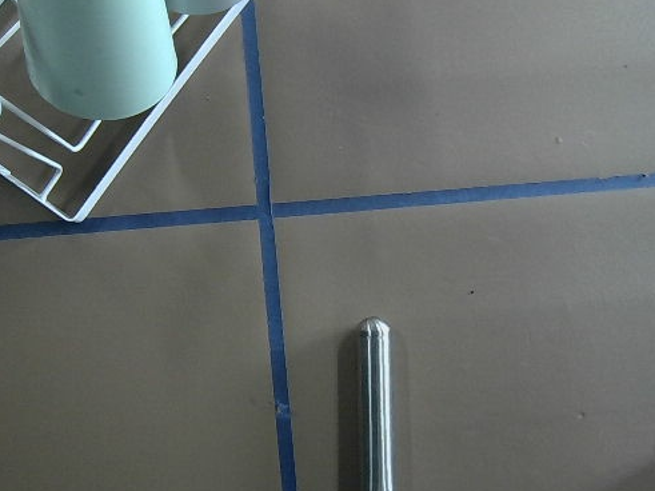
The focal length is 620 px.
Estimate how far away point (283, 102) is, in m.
0.417
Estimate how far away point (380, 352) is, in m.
0.404
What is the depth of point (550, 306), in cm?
42.8
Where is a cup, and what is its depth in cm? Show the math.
Position in the image: (100, 55)
Opposite edges: (23, 36), (167, 16)
Span in pixels = √((167 - 23)² + (36 - 16)²) = 145 px
Physical span ≈ 6.7 cm
Distance from the camera = focal length · physical span / span in pixels = 620 · 6.7 / 145 = 28.6 cm
